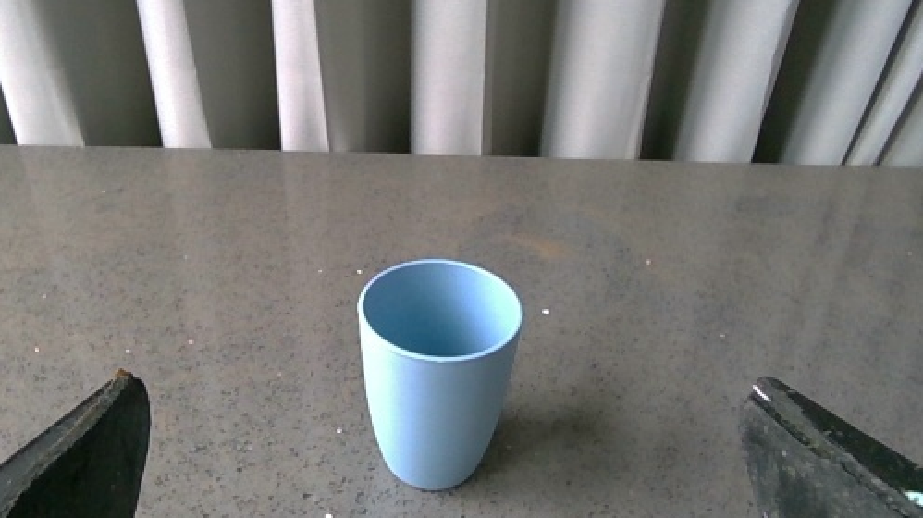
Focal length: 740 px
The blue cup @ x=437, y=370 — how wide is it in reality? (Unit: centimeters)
6.9
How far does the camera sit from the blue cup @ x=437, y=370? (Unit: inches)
12.6
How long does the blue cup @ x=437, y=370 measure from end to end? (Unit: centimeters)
11.9
